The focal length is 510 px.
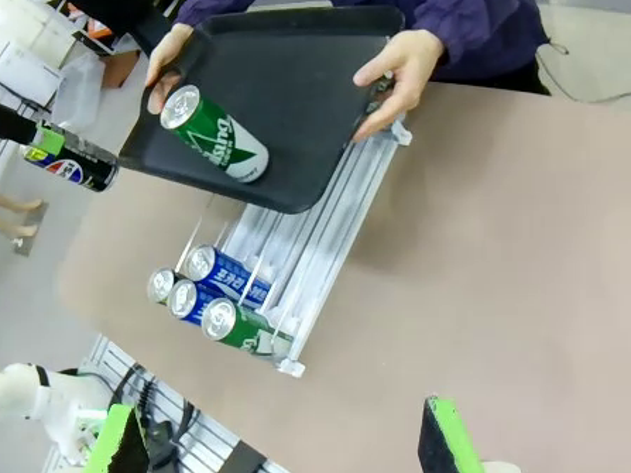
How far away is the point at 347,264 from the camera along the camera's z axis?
70.5cm

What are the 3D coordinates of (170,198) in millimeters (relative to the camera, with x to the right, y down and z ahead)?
(-280, -75, 968)

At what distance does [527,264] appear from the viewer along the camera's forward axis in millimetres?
579

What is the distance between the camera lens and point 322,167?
1.871 feet

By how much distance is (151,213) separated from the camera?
98.2 centimetres

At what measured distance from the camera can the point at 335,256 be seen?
0.716 metres

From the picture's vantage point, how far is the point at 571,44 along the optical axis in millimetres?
1634

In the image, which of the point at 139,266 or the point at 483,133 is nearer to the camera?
the point at 483,133

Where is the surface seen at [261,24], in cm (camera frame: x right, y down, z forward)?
(-7.7, -31.4, 71.8)

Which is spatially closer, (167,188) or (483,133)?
(483,133)

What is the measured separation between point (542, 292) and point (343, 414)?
28.6cm

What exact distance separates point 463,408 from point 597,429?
0.158m

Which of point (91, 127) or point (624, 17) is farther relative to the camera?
point (91, 127)

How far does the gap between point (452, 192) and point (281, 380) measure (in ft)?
1.125

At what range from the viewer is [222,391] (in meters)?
0.732

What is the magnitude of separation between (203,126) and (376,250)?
11.44 inches

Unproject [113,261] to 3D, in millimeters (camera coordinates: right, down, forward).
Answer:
(-408, 50, 990)

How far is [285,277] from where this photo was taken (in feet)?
2.436

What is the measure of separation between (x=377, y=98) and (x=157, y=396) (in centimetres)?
74.8

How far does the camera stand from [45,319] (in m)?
2.639

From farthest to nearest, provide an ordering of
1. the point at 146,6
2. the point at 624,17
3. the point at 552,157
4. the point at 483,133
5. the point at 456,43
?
the point at 146,6
the point at 624,17
the point at 483,133
the point at 552,157
the point at 456,43

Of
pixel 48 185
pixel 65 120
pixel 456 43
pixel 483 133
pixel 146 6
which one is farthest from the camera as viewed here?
pixel 48 185

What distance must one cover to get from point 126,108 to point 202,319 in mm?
2649
